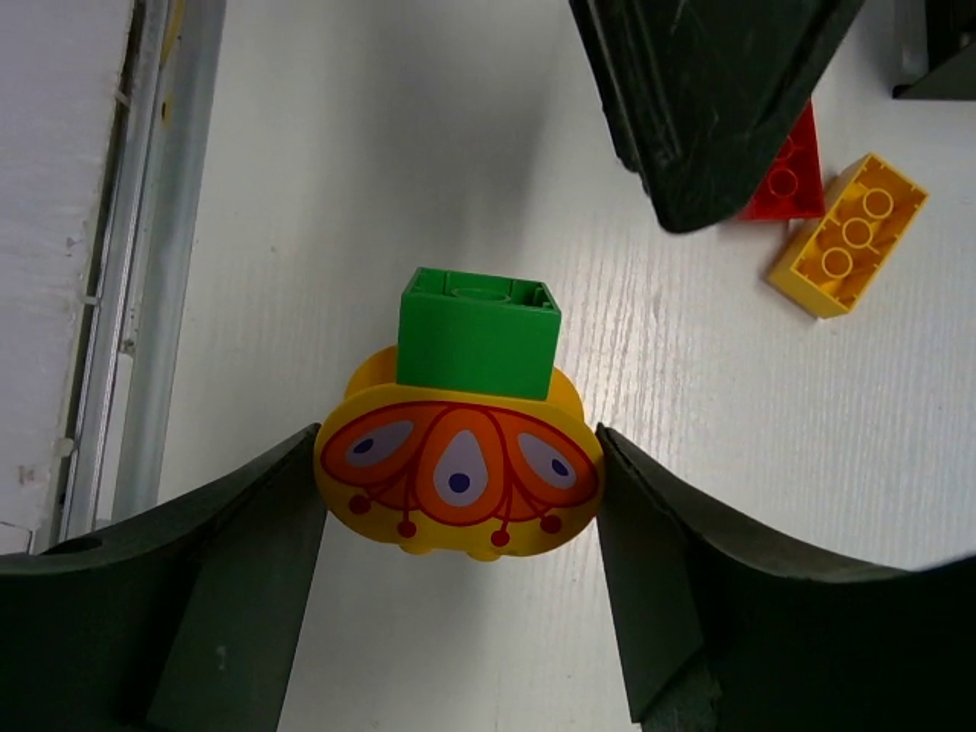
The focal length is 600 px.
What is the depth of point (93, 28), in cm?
26.4
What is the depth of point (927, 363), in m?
0.27
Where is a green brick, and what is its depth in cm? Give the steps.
Location: (476, 328)
Edge pixels: (399, 324), (557, 343)
Span in the image = sqrt((557 - 399)^2 + (343 - 324)^2) = 159 px
True span ≈ 3.2 cm
Distance = focal length * true span / span in the image = 600 * 3.2 / 159 = 12.1 cm
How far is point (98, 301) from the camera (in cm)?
27.5
